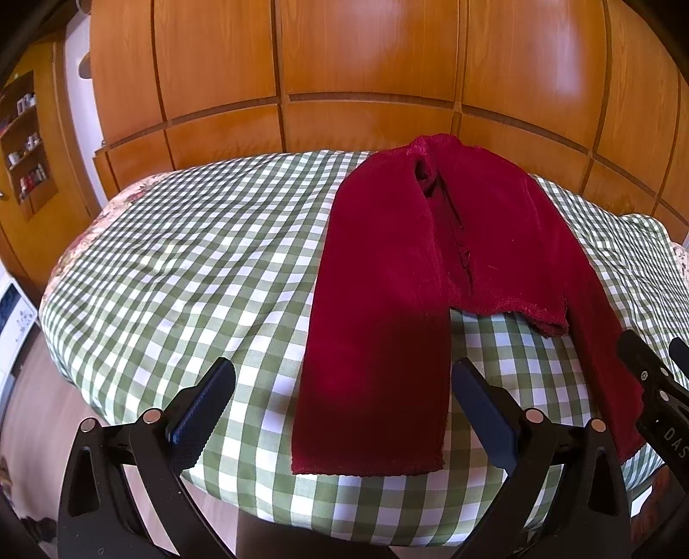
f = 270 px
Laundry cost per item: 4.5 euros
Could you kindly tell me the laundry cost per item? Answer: 4.5 euros
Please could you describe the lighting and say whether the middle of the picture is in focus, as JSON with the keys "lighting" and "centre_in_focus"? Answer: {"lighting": "bright", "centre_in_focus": true}
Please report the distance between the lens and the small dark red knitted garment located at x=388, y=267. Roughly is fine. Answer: Somewhere near 0.25 meters.
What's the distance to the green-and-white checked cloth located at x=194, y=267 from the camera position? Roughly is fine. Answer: About 0.27 meters from the camera.
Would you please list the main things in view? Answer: Red garment, checked cloth, bed, wooden headboard, shelves, black grippers
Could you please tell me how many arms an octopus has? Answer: Eight arms
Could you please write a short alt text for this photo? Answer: A dark red garment lies spread out on a bed with a checked cover, seen between robot gripper fingers.
